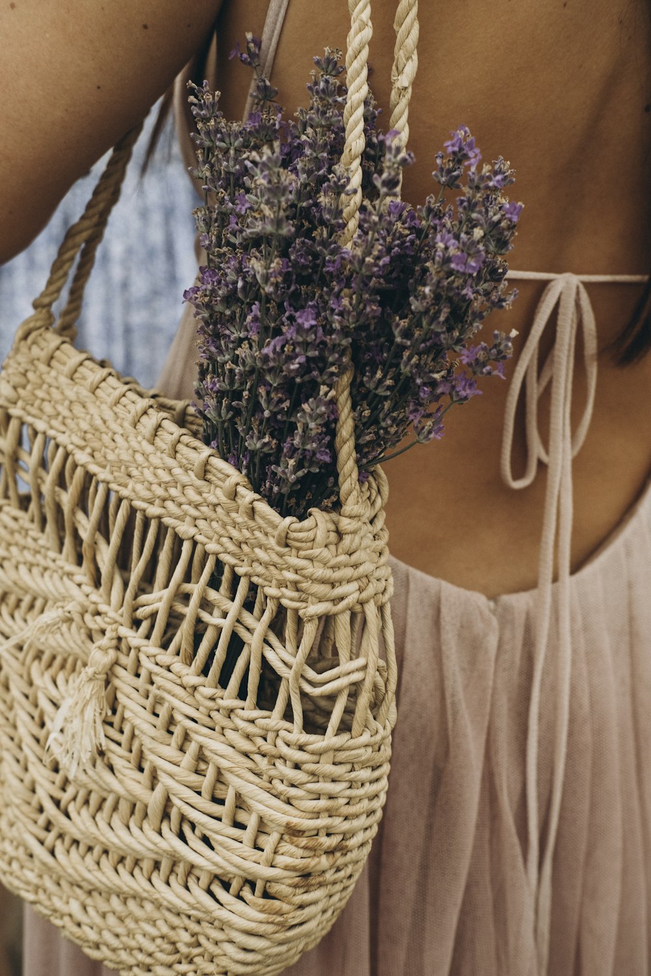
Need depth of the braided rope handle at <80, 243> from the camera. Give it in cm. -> 54.0cm
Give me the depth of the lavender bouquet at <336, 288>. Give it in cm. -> 40.4cm
